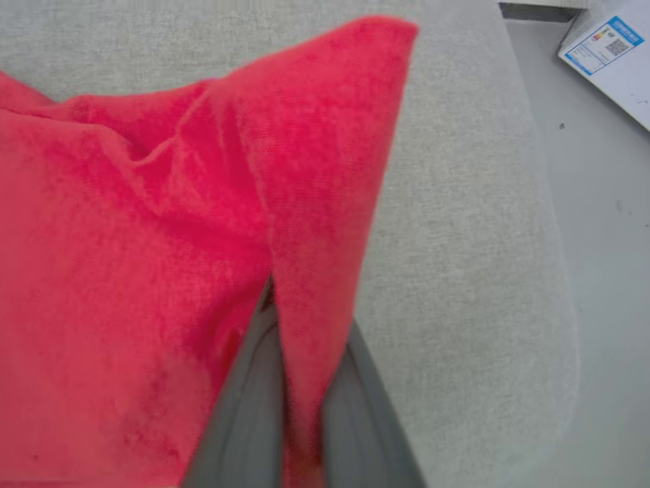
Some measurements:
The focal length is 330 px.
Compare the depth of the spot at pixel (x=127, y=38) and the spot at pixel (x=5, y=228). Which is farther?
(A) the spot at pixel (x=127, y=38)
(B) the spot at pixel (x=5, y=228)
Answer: A
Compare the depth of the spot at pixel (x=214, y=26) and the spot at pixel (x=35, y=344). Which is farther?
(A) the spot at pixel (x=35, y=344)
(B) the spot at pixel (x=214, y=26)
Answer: B
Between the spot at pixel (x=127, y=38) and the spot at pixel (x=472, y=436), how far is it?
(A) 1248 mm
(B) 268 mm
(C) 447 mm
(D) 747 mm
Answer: B
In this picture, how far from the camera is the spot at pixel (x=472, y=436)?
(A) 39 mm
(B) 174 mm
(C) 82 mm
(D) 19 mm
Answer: B
